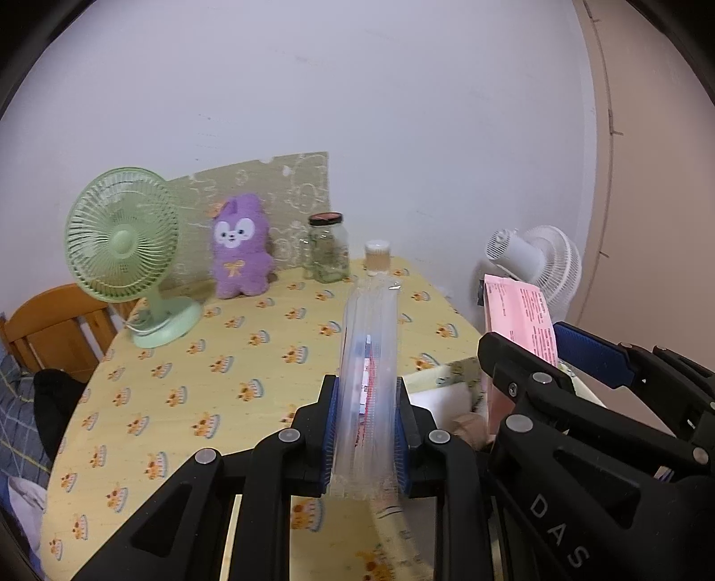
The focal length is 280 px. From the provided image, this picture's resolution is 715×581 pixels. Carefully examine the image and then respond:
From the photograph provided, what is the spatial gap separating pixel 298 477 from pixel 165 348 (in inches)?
18.66

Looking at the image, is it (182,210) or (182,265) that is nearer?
(182,210)

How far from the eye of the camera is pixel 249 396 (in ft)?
1.042

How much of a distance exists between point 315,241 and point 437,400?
1.406 ft

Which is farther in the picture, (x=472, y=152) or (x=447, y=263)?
(x=447, y=263)

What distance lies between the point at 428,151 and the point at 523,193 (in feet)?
1.200

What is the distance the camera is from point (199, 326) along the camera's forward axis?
45.8 cm

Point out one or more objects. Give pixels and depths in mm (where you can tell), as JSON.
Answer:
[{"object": "green fan", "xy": [122, 250]}, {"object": "desk", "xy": [223, 357], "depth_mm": 382}, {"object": "jar", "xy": [328, 250], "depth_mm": 547}, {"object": "purple plush", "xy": [241, 250], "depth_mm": 508}, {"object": "small cup", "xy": [377, 256], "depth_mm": 579}]

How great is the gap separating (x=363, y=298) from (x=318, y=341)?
0.283m

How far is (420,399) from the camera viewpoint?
0.650ft

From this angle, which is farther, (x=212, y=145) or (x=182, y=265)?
(x=182, y=265)

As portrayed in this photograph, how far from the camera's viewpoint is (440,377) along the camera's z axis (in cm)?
21.3

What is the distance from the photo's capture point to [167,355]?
0.383 meters

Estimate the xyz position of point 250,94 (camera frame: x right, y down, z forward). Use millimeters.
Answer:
(-241, -475, 422)

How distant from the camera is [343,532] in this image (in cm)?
17.9

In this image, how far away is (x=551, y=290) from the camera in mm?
566

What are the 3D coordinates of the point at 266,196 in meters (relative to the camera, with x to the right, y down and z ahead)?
(-0.213, -0.263, 0.560)

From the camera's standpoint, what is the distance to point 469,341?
0.393 meters
